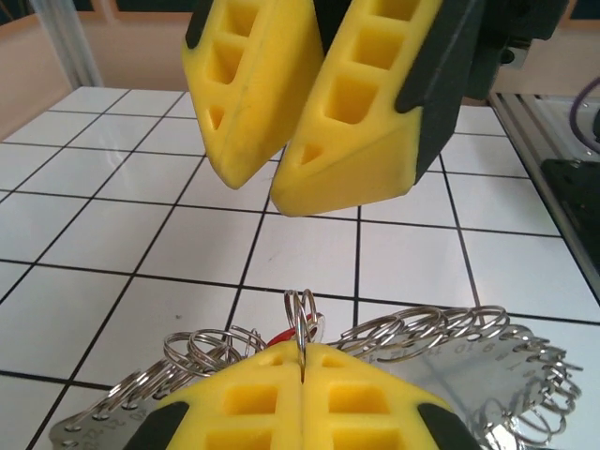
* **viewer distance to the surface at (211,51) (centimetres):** 10.0
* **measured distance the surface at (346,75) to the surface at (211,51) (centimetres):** 4.0
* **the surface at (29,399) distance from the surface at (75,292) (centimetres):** 9.1
